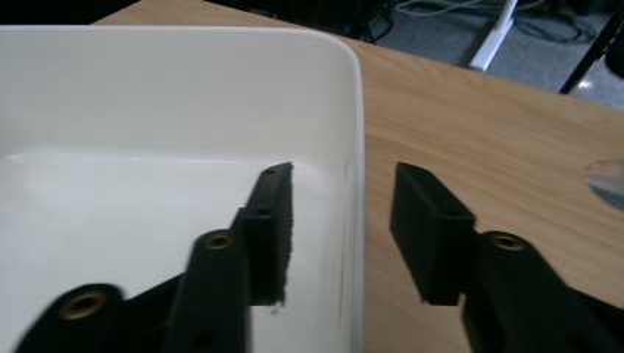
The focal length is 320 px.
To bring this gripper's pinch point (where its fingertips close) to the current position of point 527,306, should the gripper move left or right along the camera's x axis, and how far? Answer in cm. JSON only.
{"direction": "right", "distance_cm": 2.7}

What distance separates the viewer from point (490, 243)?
0.07 metres

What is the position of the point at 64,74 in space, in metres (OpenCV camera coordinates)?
(-0.158, -0.065, 0.203)

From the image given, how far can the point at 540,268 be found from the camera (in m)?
0.06

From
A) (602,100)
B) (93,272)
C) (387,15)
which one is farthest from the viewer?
(387,15)

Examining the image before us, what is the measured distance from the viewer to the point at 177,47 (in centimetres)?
18.5

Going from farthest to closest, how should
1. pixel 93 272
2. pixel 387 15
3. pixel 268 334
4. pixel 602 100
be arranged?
1. pixel 387 15
2. pixel 602 100
3. pixel 93 272
4. pixel 268 334

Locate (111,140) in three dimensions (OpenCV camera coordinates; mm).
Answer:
(-148, -26, 234)

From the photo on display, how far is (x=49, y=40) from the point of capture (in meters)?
0.19

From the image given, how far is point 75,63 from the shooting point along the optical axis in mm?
197

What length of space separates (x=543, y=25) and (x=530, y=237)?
6.032 feet

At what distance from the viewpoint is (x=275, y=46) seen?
0.572 ft

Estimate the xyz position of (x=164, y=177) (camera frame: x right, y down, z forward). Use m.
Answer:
(-0.106, 0.001, 0.228)

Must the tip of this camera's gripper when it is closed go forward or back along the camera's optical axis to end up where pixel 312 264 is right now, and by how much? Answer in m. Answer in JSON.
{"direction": "forward", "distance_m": 0.067}

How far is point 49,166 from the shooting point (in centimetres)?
24.0

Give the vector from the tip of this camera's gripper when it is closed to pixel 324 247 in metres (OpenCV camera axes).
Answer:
(-0.001, 0.035, 0.073)

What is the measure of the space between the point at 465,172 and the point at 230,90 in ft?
0.54

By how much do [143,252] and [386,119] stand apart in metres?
0.20

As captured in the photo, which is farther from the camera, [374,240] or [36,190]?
[36,190]

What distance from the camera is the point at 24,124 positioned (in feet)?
0.76

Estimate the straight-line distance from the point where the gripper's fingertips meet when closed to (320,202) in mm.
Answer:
93

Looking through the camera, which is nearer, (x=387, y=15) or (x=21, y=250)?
(x=21, y=250)

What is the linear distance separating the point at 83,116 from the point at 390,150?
22.0cm

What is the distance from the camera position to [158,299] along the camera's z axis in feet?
0.21

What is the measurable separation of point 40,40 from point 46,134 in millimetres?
77

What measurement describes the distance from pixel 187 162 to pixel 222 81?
73 millimetres

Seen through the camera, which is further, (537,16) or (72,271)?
(537,16)
